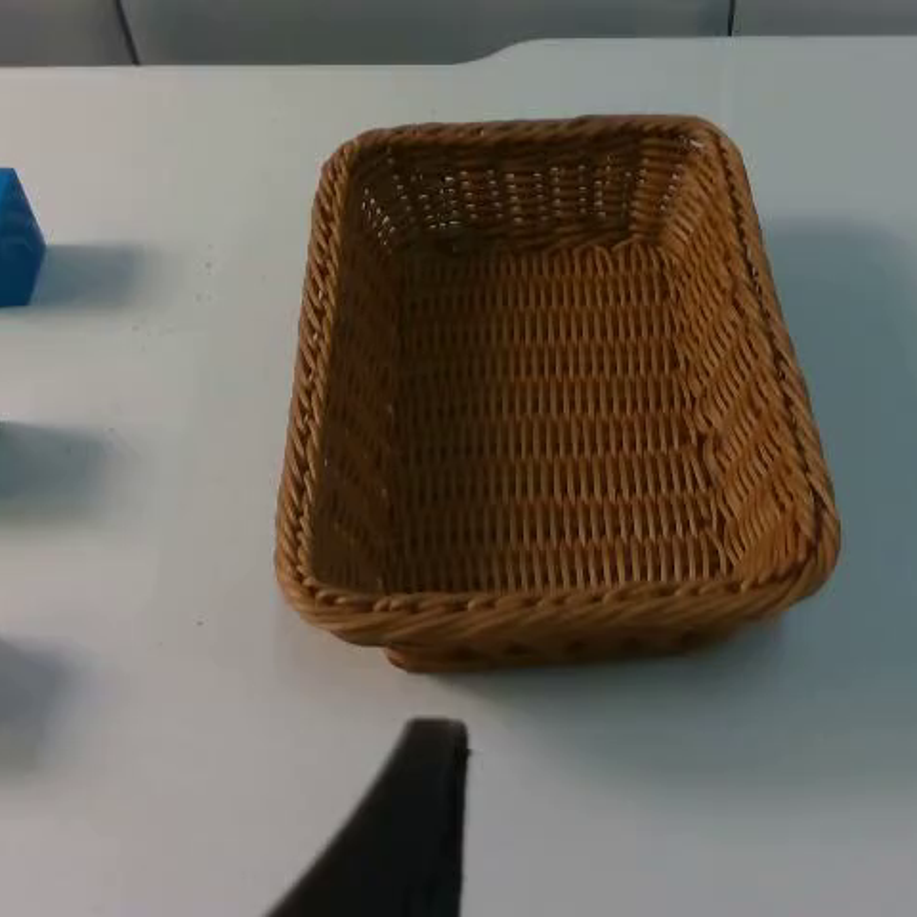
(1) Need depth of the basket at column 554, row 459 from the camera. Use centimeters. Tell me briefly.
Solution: The range from the camera to the basket at column 554, row 459 is 51.5 cm.
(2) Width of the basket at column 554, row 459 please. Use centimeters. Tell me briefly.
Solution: The width of the basket at column 554, row 459 is 19.9 cm.
